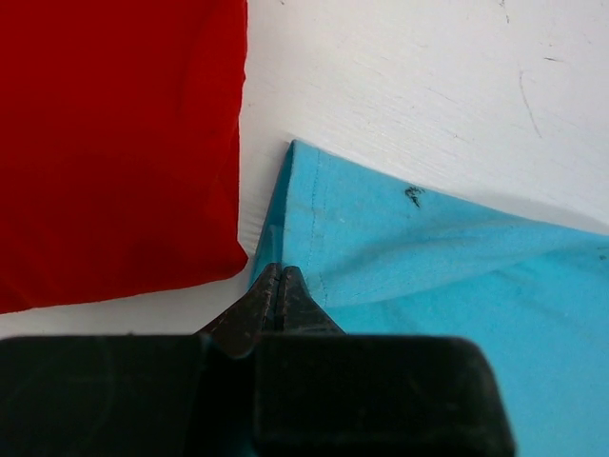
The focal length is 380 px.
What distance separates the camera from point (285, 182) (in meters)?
0.188

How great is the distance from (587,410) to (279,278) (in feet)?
0.727

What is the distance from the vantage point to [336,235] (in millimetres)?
187

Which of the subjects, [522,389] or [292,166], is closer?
[292,166]

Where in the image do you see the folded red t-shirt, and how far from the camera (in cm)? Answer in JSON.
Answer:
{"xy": [114, 142], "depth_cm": 14.5}

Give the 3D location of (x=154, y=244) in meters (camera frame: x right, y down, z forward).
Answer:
(-0.059, 0.005, 0.155)

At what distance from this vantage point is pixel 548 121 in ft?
0.725

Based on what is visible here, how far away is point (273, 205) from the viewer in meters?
0.187

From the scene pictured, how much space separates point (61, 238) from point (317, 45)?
0.500ft

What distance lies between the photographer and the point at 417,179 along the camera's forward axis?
20.4 cm

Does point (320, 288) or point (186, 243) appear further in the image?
point (320, 288)

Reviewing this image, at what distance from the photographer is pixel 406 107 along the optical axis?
8.01 inches

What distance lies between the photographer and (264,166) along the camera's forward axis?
18.8 centimetres

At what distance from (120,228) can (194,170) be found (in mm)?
38

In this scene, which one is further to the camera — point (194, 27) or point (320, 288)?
point (320, 288)

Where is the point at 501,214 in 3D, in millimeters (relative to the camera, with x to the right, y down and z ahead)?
(117, -10, 211)

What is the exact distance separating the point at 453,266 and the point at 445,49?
12.2cm

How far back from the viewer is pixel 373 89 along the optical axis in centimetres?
20.0
